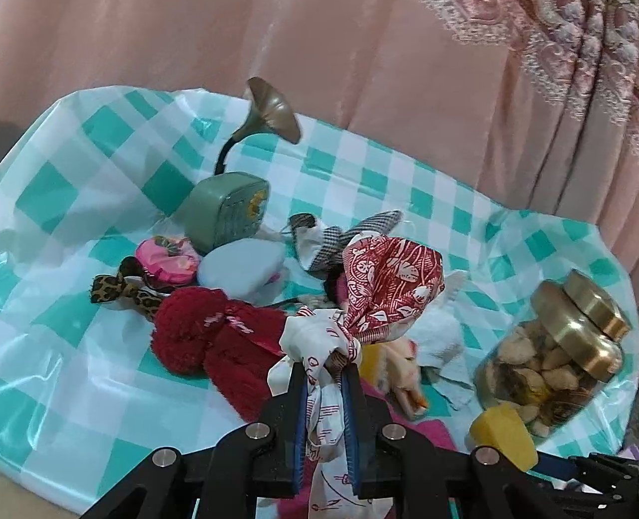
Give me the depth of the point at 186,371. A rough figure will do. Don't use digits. twenty centimetres
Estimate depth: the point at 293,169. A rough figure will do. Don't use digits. fifty-four centimetres
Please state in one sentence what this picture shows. A black gripper holds a patterned piece of fabric above a pile of soft items on a checkered covering, with a small gramophone-shaped ornament and a jar nearby.
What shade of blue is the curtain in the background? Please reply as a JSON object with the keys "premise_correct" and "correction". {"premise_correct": false, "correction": "The curtain in the background is not blue; it is pink."}
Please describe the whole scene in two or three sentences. A green and white checkered covering is spread out in front of a pink curtain with lace trim. On it lie a heap of colourful fabric items, a green ornament shaped like a gramophone, and a clear jar with a metallic lid. A black two-fingered gripper in the foreground is grasping a red and white printed cloth, and a yellow block is visible near the jar.
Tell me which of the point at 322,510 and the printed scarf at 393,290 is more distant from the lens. the printed scarf at 393,290
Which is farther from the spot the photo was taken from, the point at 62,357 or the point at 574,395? the point at 574,395
